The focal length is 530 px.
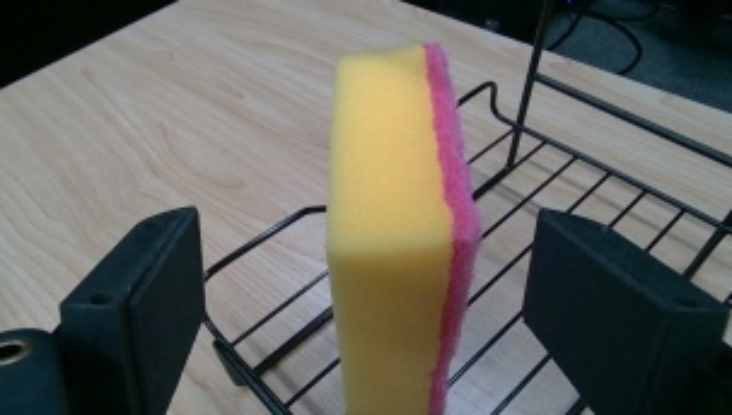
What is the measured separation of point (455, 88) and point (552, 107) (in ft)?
0.213

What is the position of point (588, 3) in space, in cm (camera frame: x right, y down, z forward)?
(68.6, -63.4, 171.3)

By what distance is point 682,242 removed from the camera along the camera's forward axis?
276mm

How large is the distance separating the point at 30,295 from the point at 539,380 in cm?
26.1

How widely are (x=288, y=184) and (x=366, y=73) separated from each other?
189 millimetres

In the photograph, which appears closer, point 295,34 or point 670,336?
point 670,336

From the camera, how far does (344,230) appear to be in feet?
0.332

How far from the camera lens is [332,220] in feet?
0.341

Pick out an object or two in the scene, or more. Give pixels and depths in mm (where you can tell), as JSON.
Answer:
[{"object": "black wire rack", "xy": [585, 196]}, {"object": "yellow-and-pink sponge", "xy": [399, 240], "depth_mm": 98}]

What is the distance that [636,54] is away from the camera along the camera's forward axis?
1552mm

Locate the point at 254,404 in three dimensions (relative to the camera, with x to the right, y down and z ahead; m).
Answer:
(-0.049, 0.086, 0.224)

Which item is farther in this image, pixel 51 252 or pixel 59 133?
pixel 59 133

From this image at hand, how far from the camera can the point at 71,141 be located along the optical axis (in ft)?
1.175

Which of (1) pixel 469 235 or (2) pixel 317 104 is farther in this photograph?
(2) pixel 317 104

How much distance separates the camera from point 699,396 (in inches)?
2.83

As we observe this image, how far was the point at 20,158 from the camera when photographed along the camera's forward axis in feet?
1.145

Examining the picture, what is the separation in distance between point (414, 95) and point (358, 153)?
2.3cm

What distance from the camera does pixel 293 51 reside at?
42.1 cm
